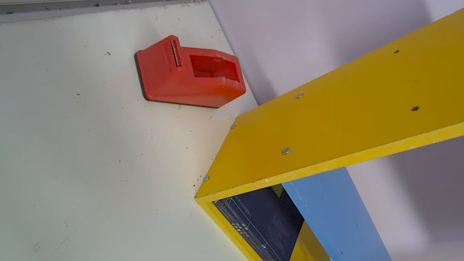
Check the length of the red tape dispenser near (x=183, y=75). 15.8 centimetres.
